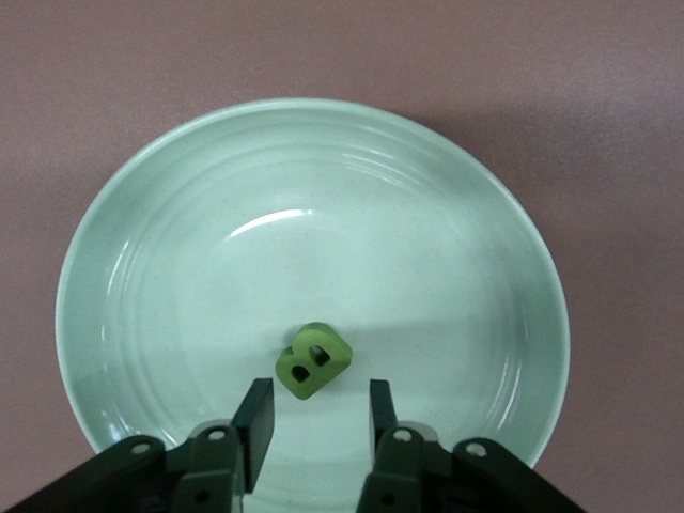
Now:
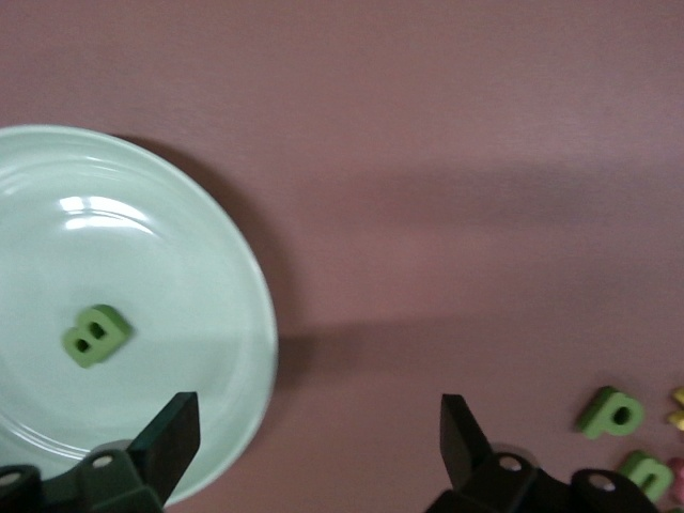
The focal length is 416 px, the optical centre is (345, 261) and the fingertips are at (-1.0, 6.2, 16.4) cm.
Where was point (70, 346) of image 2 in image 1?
[285, 376]
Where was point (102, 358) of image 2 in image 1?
[323, 387]
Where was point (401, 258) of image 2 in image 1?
out of view
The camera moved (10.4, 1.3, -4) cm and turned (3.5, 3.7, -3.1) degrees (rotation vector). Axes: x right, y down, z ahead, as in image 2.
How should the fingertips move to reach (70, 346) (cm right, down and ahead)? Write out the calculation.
In image 1: (285, 376)
Lens distortion: small
With the camera's turn undone = (285, 376) rotated by (-3.5, -3.7, 3.1) degrees = (249, 401)
Shift in x = 249 − 70 = 179 px
Pixels from centre = 249 − 345 = -96 px
Depth = (focal length × move right − pixels from centre × move ahead) / shift = (416 × 10.4 − (-96) × (-4)) / 179 = (4326.4 − 384) / 179 = 3942.4 / 179 = 22.0 cm
Right of the camera ≈ -14.7 cm
Down from the camera ≈ 4.6 cm
Offset = (right, down, depth) − fingertips = (-14.7, 4.6, 22.0) − (-1.0, 6.2, 16.4) = (-13.7, -1.6, 5.6) cm
Between the fingers? no
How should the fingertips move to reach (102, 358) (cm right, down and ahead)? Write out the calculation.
In image 1: (323, 387)
Lens distortion: small
With the camera's turn undone = (323, 387) rotated by (-3.5, -3.7, 3.1) degrees = (288, 414)
Shift in x = 288 − 102 = 186 px
Pixels from centre = 288 − 345 = -57 px
Depth = (focal length × move right − pixels from centre × move ahead) / shift = (416 × 10.4 − (-57) × (-4)) / 186 = (4326.4 − 228) / 186 = 4098.4 / 186 = 22.0 cm
Right of the camera ≈ -13.0 cm
Down from the camera ≈ 5.2 cm
Offset = (right, down, depth) − fingertips = (-13.0, 5.2, 22.0) − (-1.0, 6.2, 16.4) = (-12.0, -1.0, 5.6) cm
Between the fingers? no
